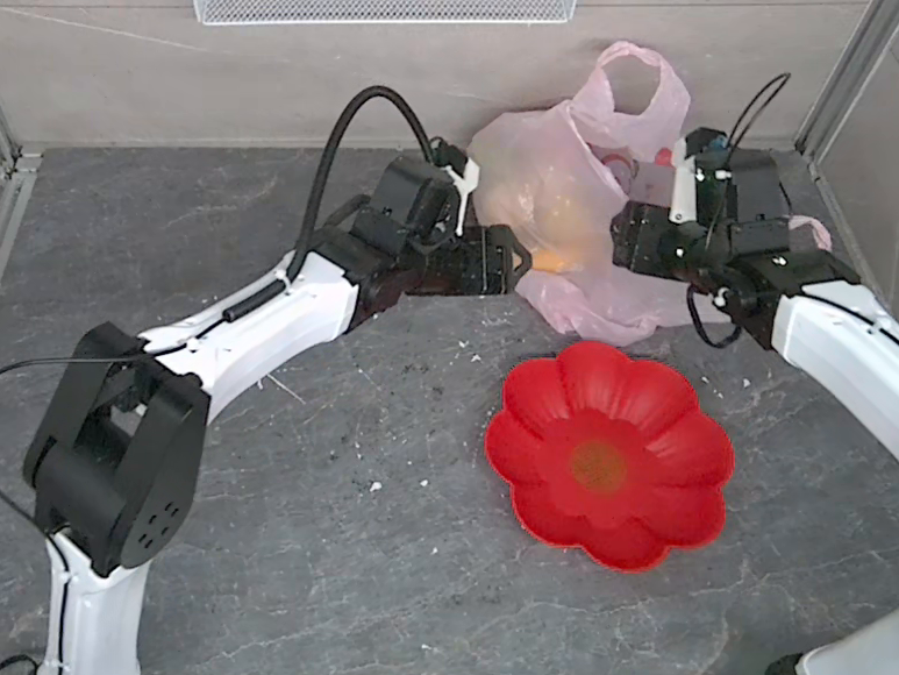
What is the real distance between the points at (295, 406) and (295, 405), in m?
0.002
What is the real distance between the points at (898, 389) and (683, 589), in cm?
41.7
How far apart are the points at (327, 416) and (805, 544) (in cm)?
51.8
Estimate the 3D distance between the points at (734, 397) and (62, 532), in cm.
75.9
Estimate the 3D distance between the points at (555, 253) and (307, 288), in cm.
51.4
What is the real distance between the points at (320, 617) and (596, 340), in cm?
43.7
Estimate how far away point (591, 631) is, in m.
0.821
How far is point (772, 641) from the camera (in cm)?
82.1
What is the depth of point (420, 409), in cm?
97.3
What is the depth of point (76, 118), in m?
1.221
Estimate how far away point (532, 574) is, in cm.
85.4
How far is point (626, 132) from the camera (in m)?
1.071
